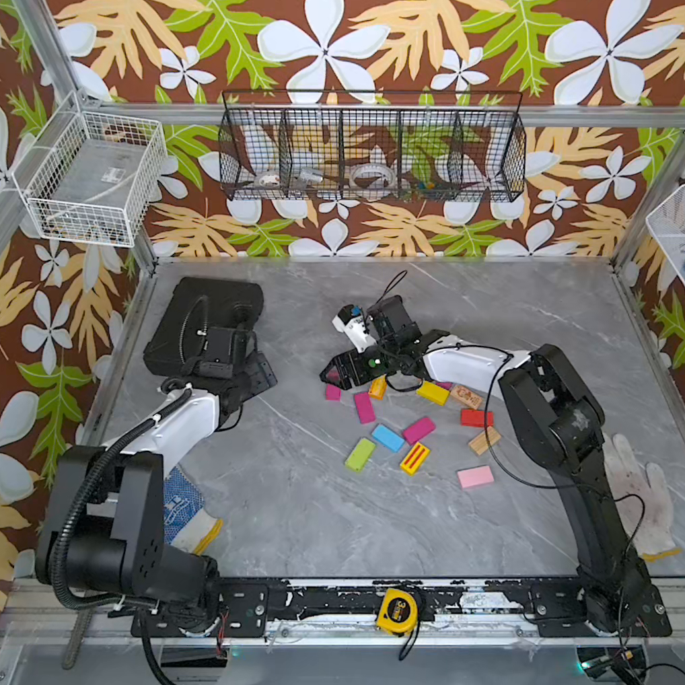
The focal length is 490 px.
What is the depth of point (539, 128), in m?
0.996
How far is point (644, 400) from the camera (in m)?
0.989
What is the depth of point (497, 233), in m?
1.209
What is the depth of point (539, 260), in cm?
126.7
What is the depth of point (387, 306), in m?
0.828
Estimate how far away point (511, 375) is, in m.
0.598
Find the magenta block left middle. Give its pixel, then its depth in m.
(363, 404), 0.982 m
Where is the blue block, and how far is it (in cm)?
(391, 440), 92.2 cm
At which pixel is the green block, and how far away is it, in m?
(356, 460), 0.902 m
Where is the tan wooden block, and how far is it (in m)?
(479, 444), 0.921 m
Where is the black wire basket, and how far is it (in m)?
(317, 146), 0.990 m
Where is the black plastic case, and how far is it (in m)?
(194, 305), 1.062 m
